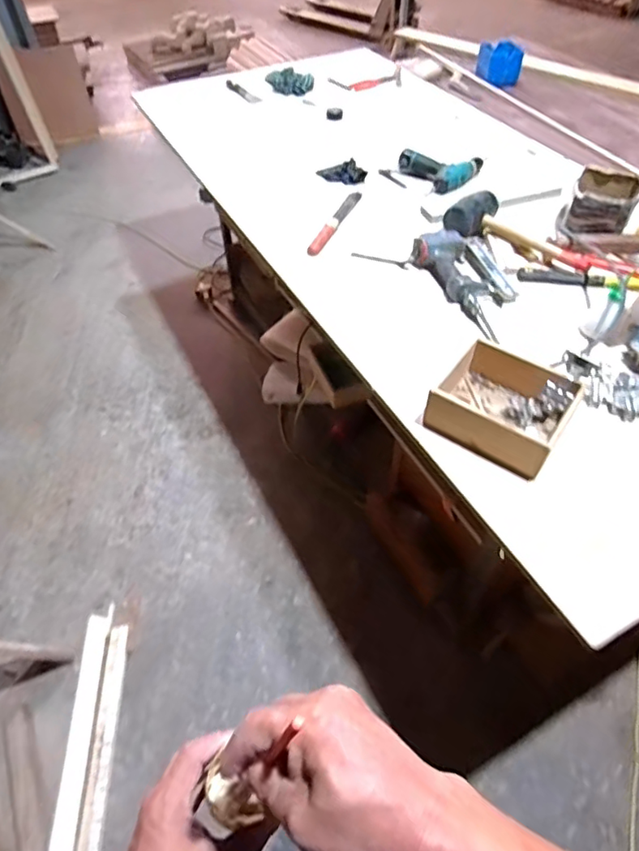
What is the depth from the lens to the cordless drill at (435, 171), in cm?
145.4
